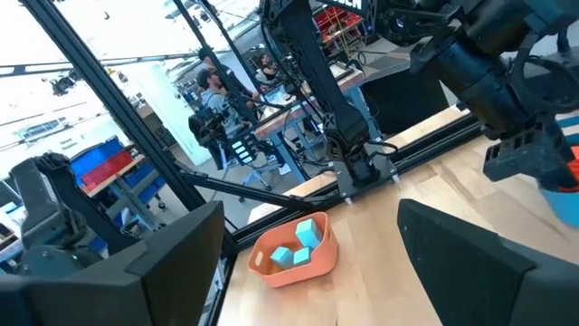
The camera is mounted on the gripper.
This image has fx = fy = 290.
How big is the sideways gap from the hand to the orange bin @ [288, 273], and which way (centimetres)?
To be in line with the orange bin @ [288, 273], the fingertips should slide 1 cm left.

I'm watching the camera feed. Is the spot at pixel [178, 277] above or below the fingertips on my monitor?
In the image, the spot at pixel [178, 277] is below the fingertips.

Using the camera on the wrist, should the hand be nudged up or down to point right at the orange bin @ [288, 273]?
As shown by the wrist cam, the gripper reaches the orange bin @ [288, 273] in aim by moving down.

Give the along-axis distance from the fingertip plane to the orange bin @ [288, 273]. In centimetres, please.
Looking down the gripper's axis, the fingertips are behind the orange bin @ [288, 273] by 29 cm.

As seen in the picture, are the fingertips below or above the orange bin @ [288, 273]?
In the picture, the fingertips are above the orange bin @ [288, 273].

